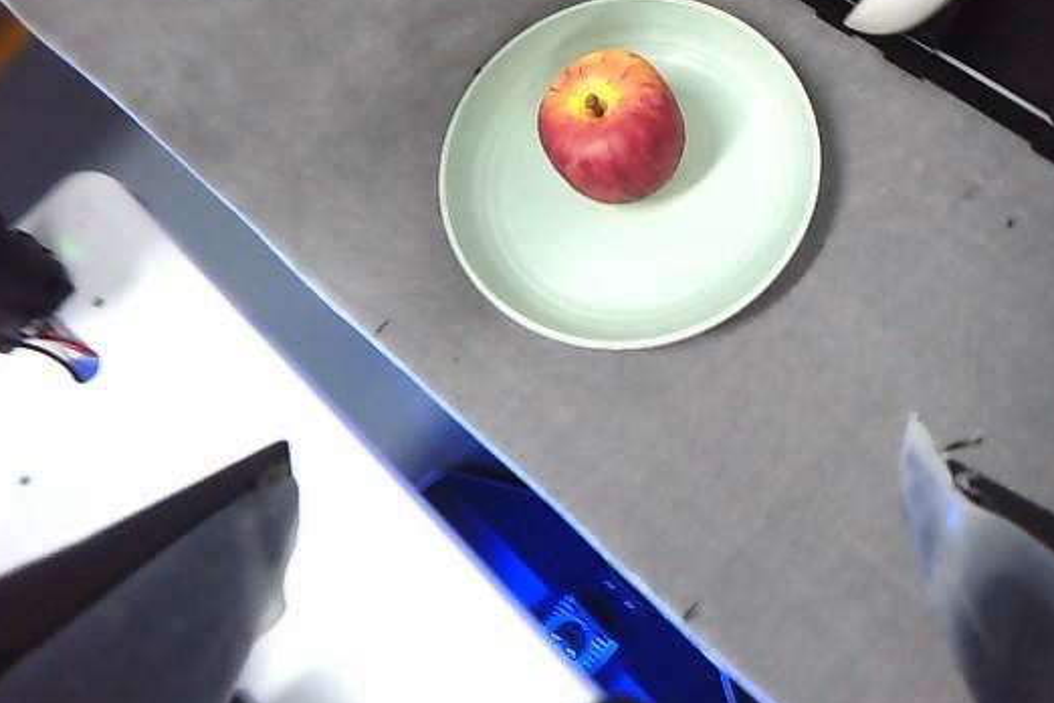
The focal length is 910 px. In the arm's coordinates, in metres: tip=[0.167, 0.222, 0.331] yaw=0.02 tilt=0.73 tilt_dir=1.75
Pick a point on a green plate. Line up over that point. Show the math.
Green plate: at (653, 271)
Spot straight below the gripper: (696, 572)
Error right in the image ≈ -0.018 m
Error up in the image ≈ 0.149 m
Image right, in the arm's axes = (cos(yaw), sin(yaw)) = (cos(0.02), sin(0.02)) = (1.000, 0.020)
Image up, in the arm's axes = (-sin(yaw), cos(yaw)) = (-0.020, 1.000)
Move = error right * image right + error up * image up = -0.018 * (1.000, 0.020) + 0.149 * (-0.020, 1.000) = (-0.021, 0.149) m
New position = tip + move = (0.167, 0.222) + (-0.021, 0.149) = (0.146, 0.371) m
Distance to move = sqrt((-0.021)^2 + 0.149^2) = 0.150 m
Already lined up (within 0.02 m)? 0.150 >= 0.02, so no
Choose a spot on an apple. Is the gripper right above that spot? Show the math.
Apple: at (612, 126)
Spot straight below the gripper: (696, 572)
Error right in the image ≈ -0.031 m
Error up in the image ≈ 0.198 m
Image right, in the arm's axes = (cos(yaw), sin(yaw)) = (cos(0.02), sin(0.02)) = (1.000, 0.020)
Image up, in the arm's axes = (-sin(yaw), cos(yaw)) = (-0.020, 1.000)
Move = error right * image right + error up * image up = -0.031 * (1.000, 0.020) + 0.198 * (-0.020, 1.000) = (-0.035, 0.197) m
New position = tip + move = (0.167, 0.222) + (-0.035, 0.197) = (0.132, 0.419) m
Distance to move = sqrt((-0.035)^2 + 0.197^2) = 0.200 m
Lined up (within 0.02 m)? 0.200 >= 0.02, so no
